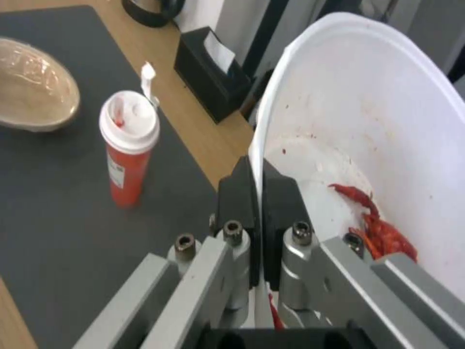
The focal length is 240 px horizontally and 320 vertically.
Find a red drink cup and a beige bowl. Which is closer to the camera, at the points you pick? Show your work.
Red drink cup: at (127, 150), depth ≈ 35.8 cm
Beige bowl: at (34, 102), depth ≈ 47.8 cm
Comparison: 35.8 < 47.8
Closer: red drink cup
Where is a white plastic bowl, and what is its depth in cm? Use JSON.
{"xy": [387, 106], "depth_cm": 19.2}
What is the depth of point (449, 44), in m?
1.077
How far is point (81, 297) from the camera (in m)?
0.402
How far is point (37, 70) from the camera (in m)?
0.487
